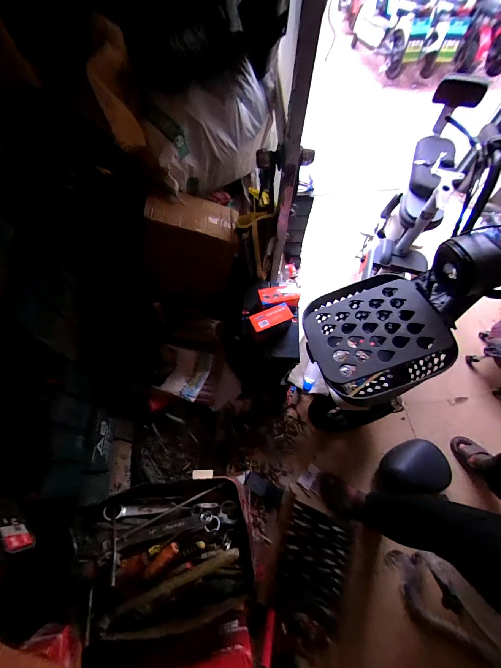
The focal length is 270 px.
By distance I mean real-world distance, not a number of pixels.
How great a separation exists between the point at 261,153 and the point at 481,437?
1491mm

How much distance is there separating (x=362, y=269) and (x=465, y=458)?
3.074ft

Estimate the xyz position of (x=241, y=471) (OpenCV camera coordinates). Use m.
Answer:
(-0.036, 0.580, 1.157)

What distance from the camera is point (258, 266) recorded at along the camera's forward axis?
1.02 metres

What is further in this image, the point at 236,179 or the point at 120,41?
the point at 236,179

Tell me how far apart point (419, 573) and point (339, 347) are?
98.7 centimetres

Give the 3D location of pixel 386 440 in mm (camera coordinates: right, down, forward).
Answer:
(631, 497, 1281)

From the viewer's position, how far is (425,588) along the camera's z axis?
0.99 meters

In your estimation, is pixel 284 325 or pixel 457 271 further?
pixel 284 325

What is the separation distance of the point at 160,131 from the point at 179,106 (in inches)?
3.31

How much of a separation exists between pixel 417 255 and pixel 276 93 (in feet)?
2.90

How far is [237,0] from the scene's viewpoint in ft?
2.96

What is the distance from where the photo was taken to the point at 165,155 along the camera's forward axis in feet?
2.59

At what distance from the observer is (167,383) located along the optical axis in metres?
1.08

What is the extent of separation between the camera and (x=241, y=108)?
860mm

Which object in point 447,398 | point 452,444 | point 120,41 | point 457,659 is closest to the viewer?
point 120,41

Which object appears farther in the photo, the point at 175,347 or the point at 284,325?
the point at 175,347

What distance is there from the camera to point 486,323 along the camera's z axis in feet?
5.23

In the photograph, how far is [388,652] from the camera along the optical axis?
0.96m

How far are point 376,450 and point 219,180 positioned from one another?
52.56 inches

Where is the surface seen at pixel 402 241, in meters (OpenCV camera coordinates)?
(0.674, -0.411, 1.221)

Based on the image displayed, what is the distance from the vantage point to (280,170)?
31.91 inches

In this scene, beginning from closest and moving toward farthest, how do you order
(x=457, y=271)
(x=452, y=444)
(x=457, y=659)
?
(x=457, y=271)
(x=457, y=659)
(x=452, y=444)
